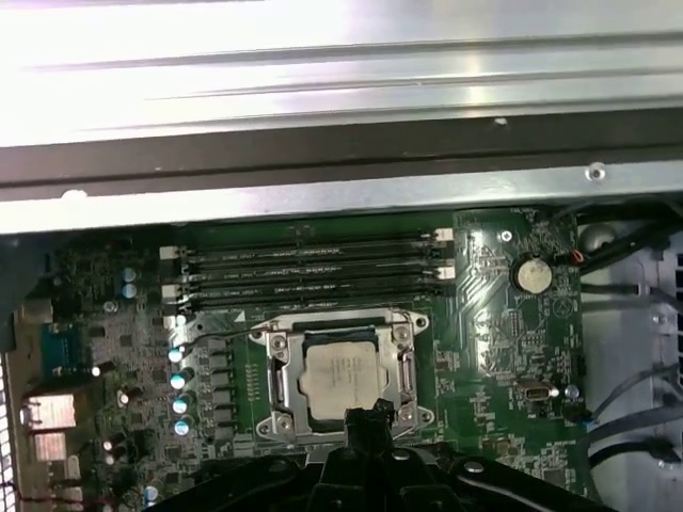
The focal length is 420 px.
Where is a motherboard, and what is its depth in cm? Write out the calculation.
Position in the image: (205, 347)
Edge pixels: (42, 371), (581, 348)
Apparent size = √((581 - 42)² + (371 - 348)²) = 539 px
Real size ≈ 30.8 cm
Depth = focal length × real size / apparent size = 420 × 30.8 / 539 = 24.0 cm
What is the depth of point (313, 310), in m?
0.24
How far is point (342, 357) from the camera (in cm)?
23.7
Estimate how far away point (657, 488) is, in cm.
26.7
